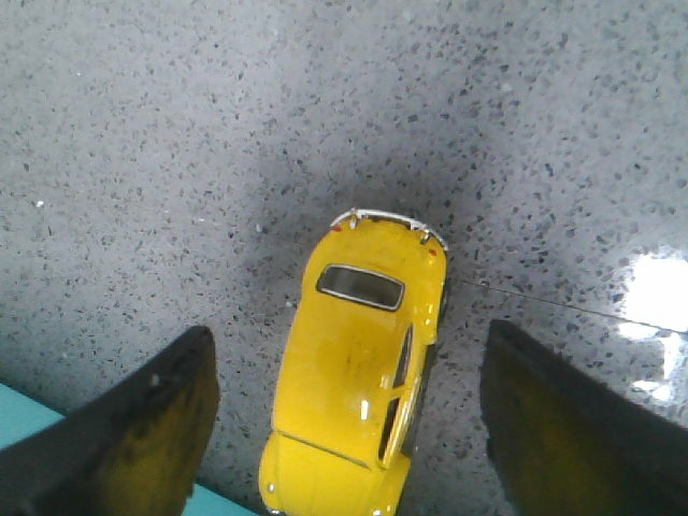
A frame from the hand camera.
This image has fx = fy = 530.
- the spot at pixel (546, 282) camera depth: 17.5 cm
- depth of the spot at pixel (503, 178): 18.0 cm
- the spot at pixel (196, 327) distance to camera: 11.1 cm
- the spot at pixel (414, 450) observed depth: 18.6 cm
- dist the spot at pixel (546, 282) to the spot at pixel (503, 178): 3.7 cm
